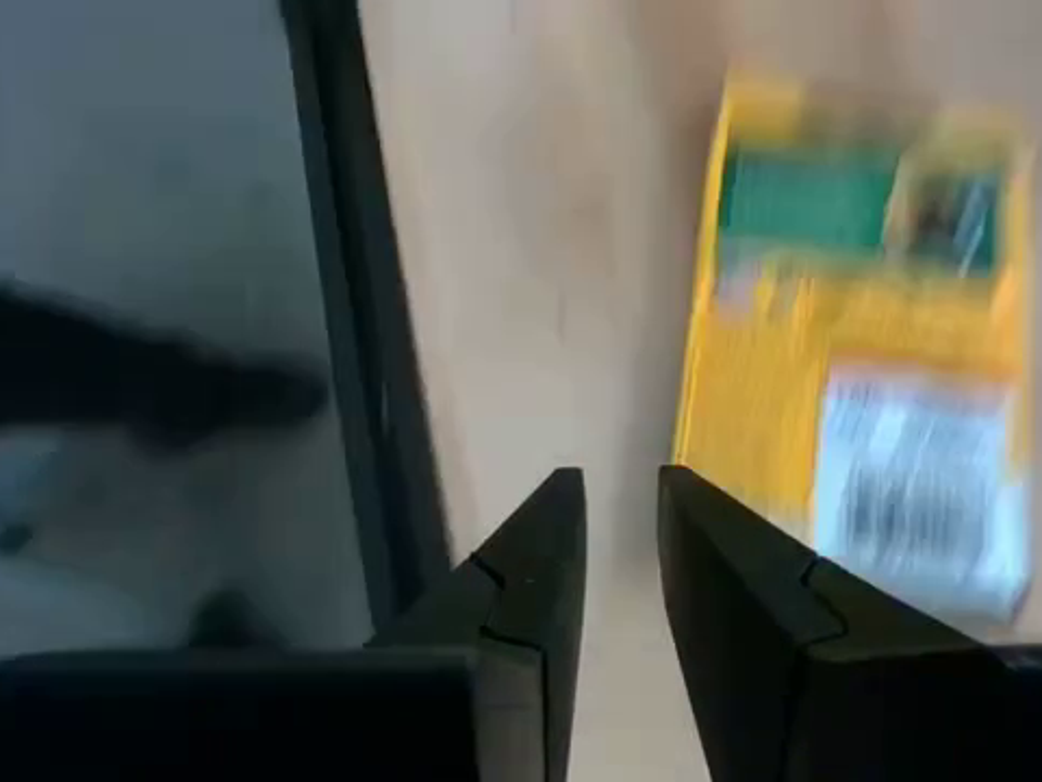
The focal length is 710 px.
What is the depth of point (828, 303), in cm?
16.0
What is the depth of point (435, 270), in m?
0.17
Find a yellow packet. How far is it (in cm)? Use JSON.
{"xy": [865, 326], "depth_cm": 15.8}
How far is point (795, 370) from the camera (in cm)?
15.7
